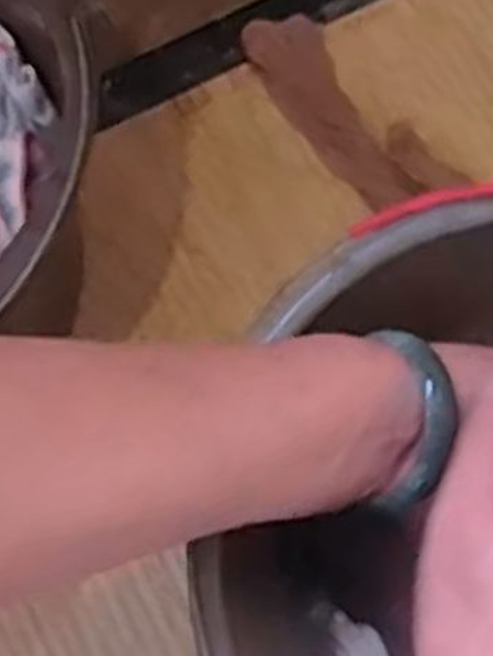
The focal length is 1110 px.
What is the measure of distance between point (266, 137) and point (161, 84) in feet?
0.236

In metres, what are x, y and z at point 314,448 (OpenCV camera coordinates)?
(0.022, 0.039, 0.359)

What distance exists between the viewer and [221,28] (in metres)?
0.653

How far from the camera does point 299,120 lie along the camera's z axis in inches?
23.98

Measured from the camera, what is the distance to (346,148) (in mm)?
605

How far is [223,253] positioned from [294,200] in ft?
0.160

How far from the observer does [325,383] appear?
0.365 m

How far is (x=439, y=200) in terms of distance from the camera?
41.4cm

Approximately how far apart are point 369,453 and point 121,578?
0.210m

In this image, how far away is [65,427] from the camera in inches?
11.48

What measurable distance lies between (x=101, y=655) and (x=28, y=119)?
0.824 ft

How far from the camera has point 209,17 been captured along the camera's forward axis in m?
0.661

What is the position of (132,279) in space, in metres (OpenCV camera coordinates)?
(-0.060, -0.026, 0.599)

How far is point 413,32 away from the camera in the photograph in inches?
24.33

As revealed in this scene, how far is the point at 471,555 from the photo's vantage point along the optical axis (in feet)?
1.081

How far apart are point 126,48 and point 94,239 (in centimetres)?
11.9

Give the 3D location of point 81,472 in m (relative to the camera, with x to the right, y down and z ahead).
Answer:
(-0.043, 0.038, 0.295)

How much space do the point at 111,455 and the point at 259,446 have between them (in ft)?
0.190
